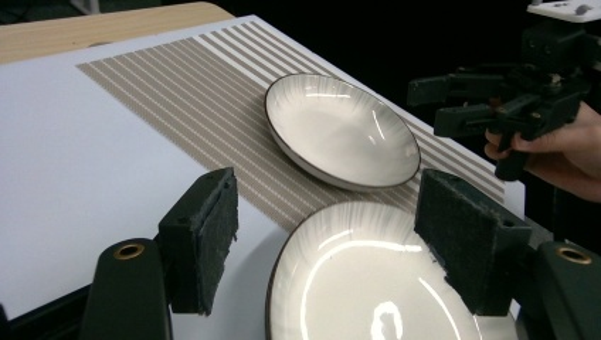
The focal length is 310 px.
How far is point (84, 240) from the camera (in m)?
0.20
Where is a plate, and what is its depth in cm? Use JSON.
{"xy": [339, 131], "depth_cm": 37.8}
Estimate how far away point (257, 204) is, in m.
0.26
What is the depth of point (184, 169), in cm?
26.0
